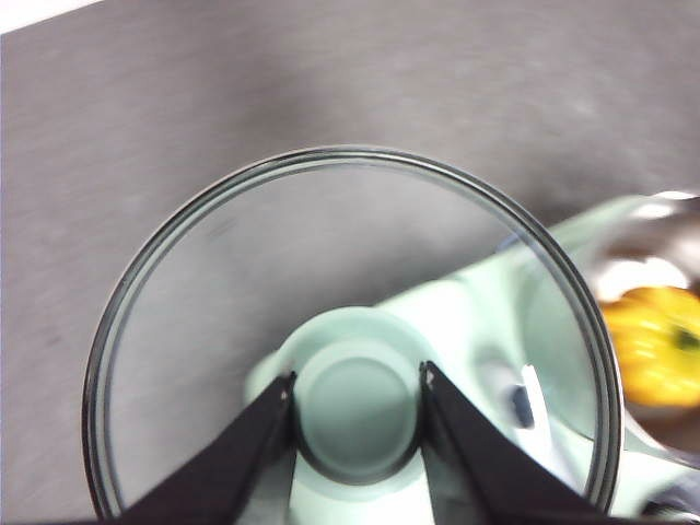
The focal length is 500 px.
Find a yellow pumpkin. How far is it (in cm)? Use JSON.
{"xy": [652, 322], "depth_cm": 30.2}
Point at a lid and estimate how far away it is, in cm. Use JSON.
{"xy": [453, 279], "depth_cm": 33.9}
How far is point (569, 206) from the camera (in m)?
0.440
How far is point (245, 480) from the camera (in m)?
0.078
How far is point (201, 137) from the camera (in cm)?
43.6
